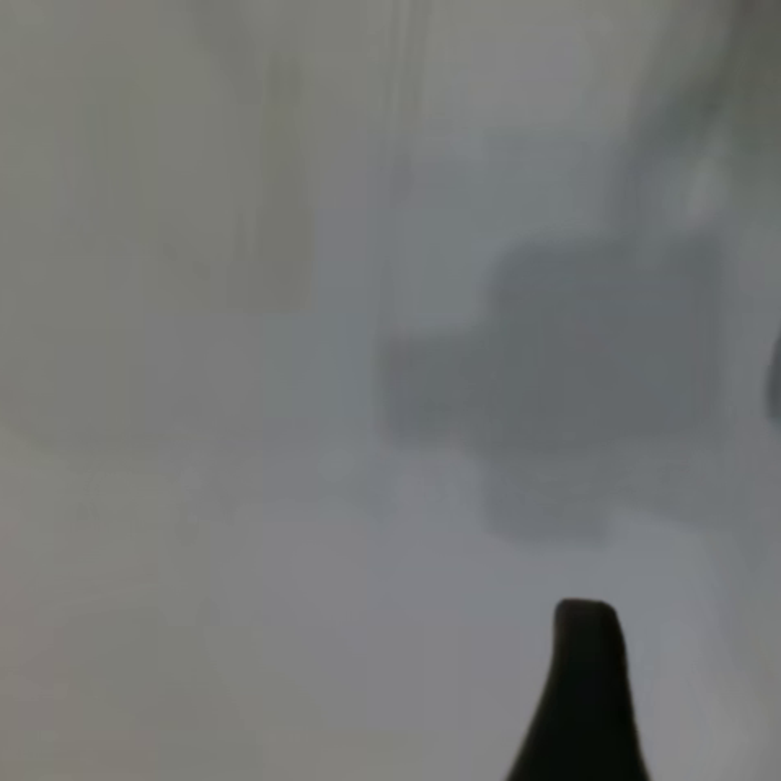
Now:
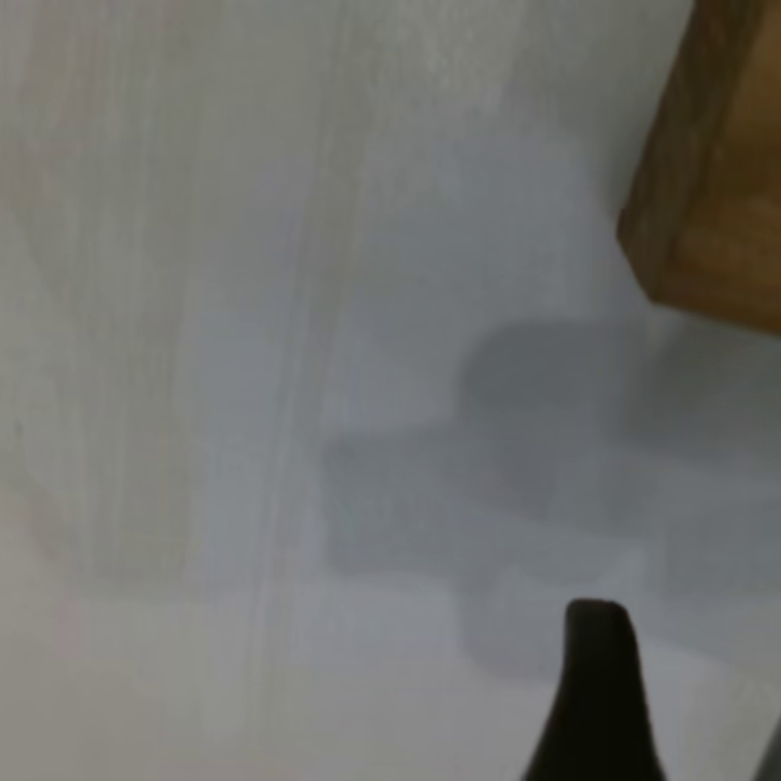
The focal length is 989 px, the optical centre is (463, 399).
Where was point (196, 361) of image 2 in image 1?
[308, 155]
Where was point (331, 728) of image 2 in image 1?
[426, 487]
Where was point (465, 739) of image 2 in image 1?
[539, 493]
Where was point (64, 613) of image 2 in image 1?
[204, 390]
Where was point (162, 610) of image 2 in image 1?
[284, 383]
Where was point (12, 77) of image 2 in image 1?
out of view
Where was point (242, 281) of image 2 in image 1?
[343, 82]
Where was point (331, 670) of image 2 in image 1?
[424, 434]
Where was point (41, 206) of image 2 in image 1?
[184, 26]
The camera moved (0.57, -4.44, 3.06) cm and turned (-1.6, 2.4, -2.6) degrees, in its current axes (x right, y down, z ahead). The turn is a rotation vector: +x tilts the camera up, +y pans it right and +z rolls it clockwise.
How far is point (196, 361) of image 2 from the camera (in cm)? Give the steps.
Same point in image 1: (308, 155)
Lens distortion: small
With the camera's turn undone = (308, 155) rotated by (1.6, -2.4, 2.6) degrees = (276, 116)
Disparity in y = 116 - 361 = -245 px
Pixels from centre = 116 - 399 = -283 px
Depth = (focal length * move down - pixels from centre * move ahead) / disparity = (989 * (-4.44) - (-283) * 3.06) / (-245) = (-4391.16 - (-865.98)) / (-245) = -3525.18 / (-245) = 14.4 cm
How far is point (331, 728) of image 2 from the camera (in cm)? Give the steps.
Same point in image 1: (426, 487)
Lens distortion: small
With the camera's turn undone = (426, 487) rotated by (1.6, -2.4, 2.6) degrees = (381, 457)
Disparity in y = 457 - 728 = -271 px
Pixels from centre = 457 - 399 = 58 px
Depth = (focal length * move down - pixels from centre * move ahead) / disparity = (989 * (-4.44) - 58 * 3.06) / (-271) = (-4391.16 - 177.48) / (-271) = -4568.64 / (-271) = 16.9 cm
